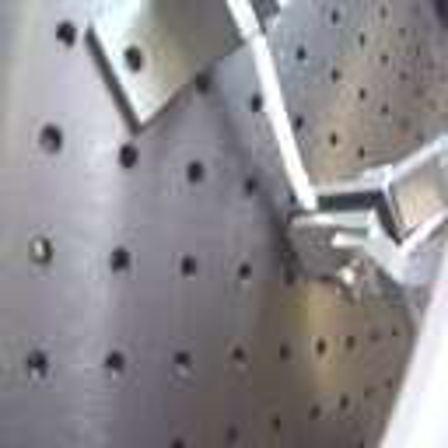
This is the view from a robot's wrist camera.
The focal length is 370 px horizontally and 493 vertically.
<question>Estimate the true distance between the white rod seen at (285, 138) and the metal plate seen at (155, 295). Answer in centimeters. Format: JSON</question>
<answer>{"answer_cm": 6}</answer>
